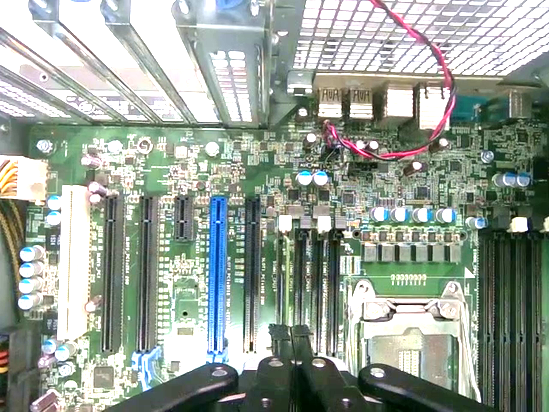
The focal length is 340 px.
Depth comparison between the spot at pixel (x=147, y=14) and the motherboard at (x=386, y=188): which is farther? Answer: motherboard at (x=386, y=188)
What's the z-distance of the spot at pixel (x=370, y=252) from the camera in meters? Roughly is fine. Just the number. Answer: 0.21
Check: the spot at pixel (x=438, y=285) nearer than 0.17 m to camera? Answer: no
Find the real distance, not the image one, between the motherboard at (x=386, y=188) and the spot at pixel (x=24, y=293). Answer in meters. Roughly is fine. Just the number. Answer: 0.23
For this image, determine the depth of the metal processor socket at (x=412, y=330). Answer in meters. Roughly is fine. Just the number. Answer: 0.21
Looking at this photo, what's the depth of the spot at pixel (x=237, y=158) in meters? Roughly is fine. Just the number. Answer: 0.21
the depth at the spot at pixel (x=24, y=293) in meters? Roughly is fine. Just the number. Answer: 0.20
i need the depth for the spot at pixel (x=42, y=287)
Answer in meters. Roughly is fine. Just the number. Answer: 0.20
